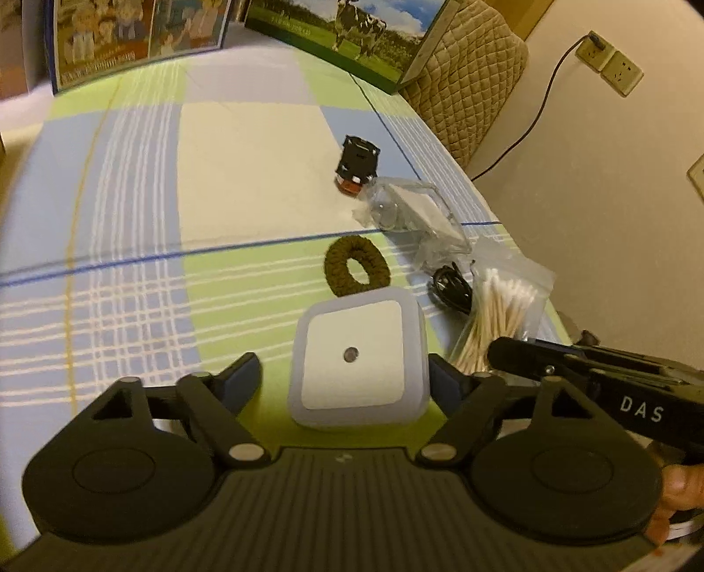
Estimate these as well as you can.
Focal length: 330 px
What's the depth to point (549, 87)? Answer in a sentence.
From where the picture was taken, point (549, 87) is about 54.0 centimeters away.

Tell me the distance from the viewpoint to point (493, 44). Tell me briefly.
Point (493, 44) lies at roughly 52.8 centimeters from the camera.

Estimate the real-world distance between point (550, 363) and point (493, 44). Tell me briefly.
From point (550, 363) to point (493, 44) it is 72.1 centimeters.

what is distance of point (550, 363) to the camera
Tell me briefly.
Point (550, 363) is at a depth of 13.0 centimeters.

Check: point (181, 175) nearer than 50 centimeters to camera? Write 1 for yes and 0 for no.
1

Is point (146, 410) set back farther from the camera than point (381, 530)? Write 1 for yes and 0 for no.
1

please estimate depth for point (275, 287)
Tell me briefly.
From the lens, point (275, 287) is about 18.9 centimeters away.

